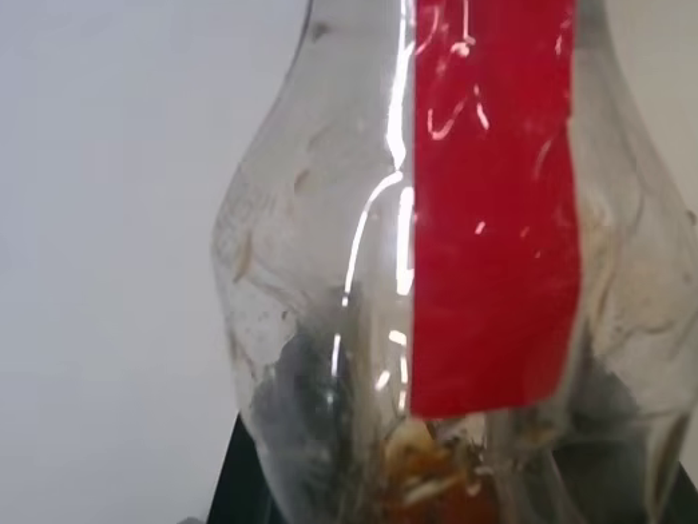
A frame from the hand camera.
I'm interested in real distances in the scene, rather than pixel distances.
distance from pixel [135, 382] to pixel [4, 361] is roughly 0.099 metres
The distance from the camera to pixel [187, 457] comes out to 0.494 metres.
The estimated depth of pixel [135, 382] from the camera is 0.471 metres.
